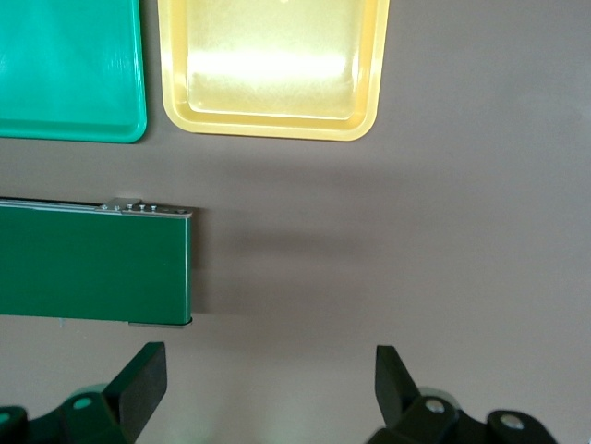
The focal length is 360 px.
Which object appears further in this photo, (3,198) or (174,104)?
(3,198)

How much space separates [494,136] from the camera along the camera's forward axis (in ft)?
1.594

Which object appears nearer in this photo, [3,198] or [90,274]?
[90,274]

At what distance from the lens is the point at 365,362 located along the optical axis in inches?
23.16

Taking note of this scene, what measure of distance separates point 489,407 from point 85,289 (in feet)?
2.228

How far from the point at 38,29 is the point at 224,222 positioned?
32.6cm

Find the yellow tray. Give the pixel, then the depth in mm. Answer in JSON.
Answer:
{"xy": [272, 65], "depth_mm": 452}

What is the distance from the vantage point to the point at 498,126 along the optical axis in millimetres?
482

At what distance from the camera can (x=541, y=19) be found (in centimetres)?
44.5

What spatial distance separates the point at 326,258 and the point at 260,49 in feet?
0.974

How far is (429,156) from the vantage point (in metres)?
0.492

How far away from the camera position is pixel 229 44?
44.4 centimetres

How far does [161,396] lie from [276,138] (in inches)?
15.07

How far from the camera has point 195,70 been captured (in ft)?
1.482

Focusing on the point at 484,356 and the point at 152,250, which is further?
the point at 484,356

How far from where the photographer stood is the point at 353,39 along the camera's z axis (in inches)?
17.54

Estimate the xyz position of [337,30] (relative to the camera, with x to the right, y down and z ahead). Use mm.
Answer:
(49, -239, 442)

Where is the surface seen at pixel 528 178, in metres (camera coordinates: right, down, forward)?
(0.329, -0.065, 0.504)
